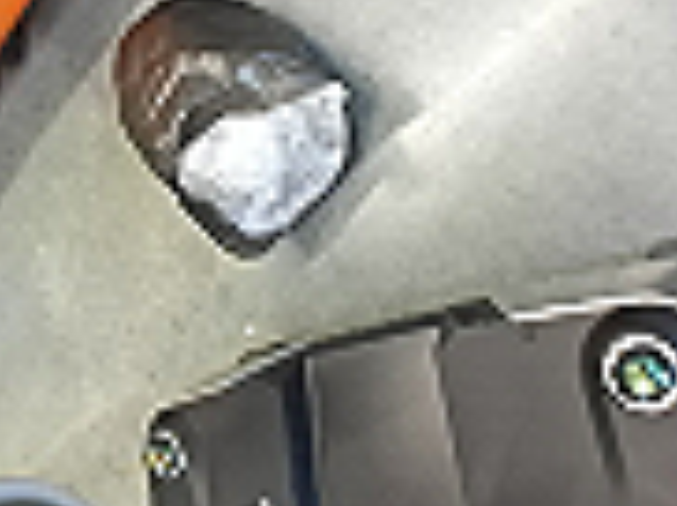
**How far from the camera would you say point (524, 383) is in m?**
0.531 m

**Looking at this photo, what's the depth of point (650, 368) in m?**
0.459 m

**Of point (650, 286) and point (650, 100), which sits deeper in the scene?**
point (650, 100)

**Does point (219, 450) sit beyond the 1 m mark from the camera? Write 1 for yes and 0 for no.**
0

